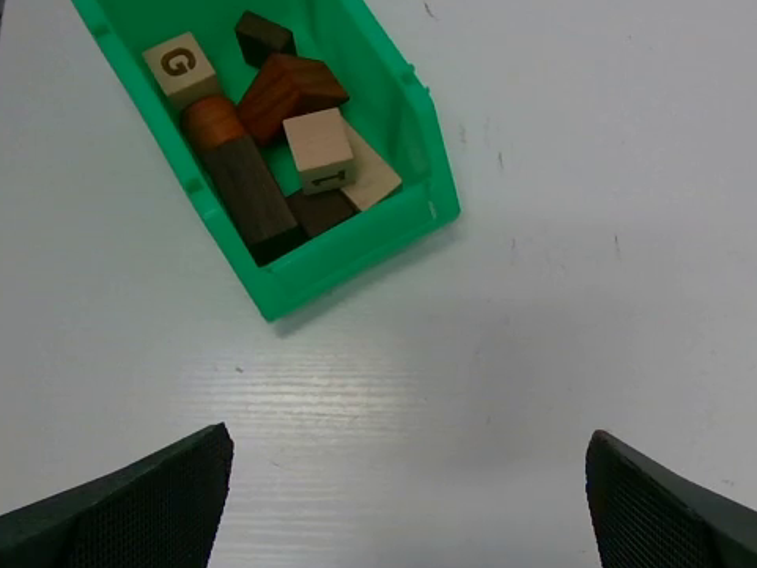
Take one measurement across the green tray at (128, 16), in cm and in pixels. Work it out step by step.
Actual span ≈ 12.1 cm
Edges: (168, 156), (381, 29)
Apparent span = √((381 - 168)² + (156 - 29)²) = 248 px
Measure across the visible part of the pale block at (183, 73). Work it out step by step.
Actual span ≈ 3.5 cm
Edges: (167, 40), (197, 100)
Apparent span = √((197 - 167)² + (100 - 40)²) = 67 px
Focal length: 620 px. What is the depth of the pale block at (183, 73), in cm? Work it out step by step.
Depth = focal length · actual span / apparent span = 620 · 3.5 / 67 = 32.4 cm
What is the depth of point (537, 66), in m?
0.390
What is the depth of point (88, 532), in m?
0.089
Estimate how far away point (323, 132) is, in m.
0.324
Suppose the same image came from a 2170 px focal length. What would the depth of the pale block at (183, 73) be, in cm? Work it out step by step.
Depth = focal length · actual span / apparent span = 2170 · 3.5 / 67 = 113.4 cm
